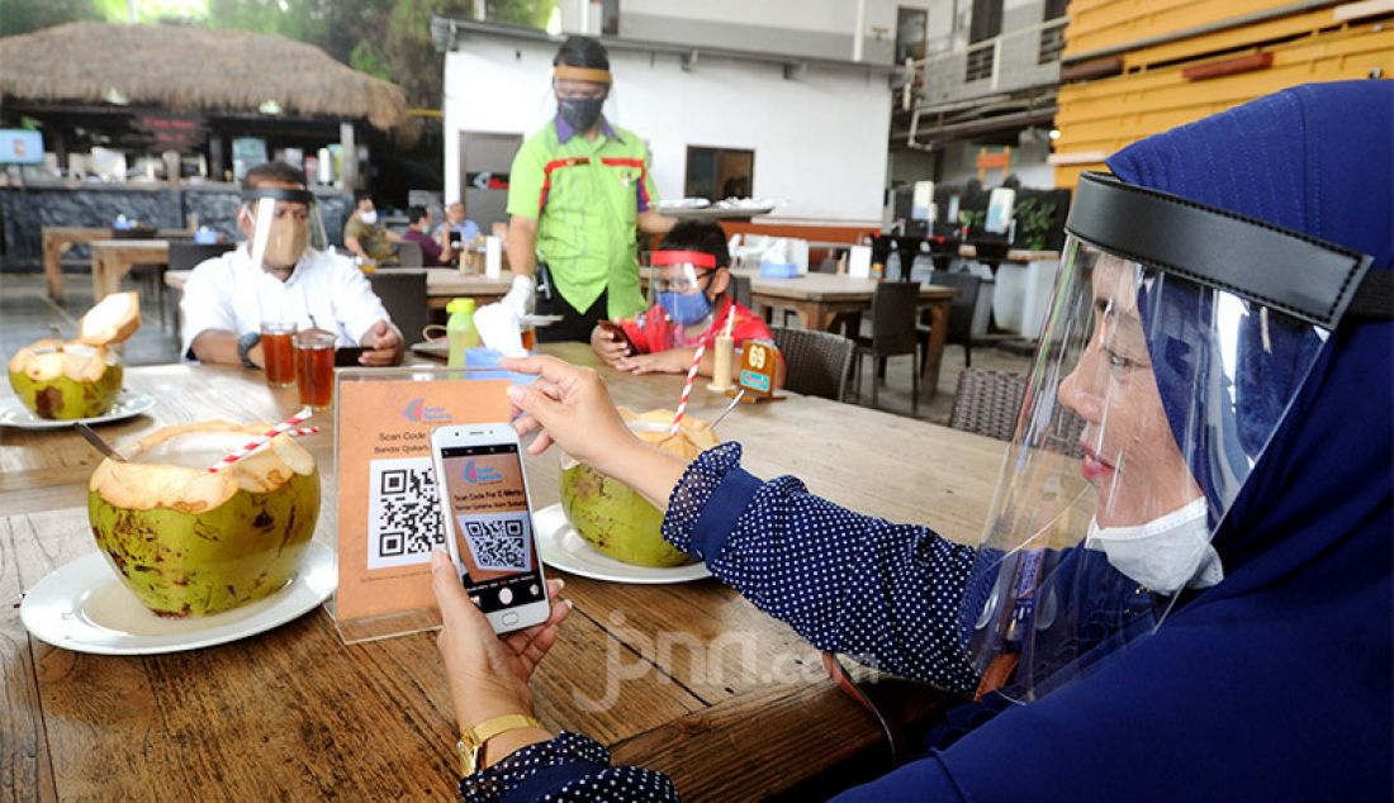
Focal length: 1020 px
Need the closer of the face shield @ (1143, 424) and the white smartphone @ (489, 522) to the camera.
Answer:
The face shield is closest.
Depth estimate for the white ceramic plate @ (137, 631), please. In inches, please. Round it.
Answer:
It's 28 inches away.
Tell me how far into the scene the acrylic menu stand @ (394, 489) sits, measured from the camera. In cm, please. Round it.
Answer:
That's 78 centimetres.
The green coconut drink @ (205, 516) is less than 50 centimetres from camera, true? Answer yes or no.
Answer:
No.
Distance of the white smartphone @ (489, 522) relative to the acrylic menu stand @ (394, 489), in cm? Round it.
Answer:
I get 10 centimetres.
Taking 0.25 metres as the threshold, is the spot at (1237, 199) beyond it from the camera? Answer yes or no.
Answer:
Yes.
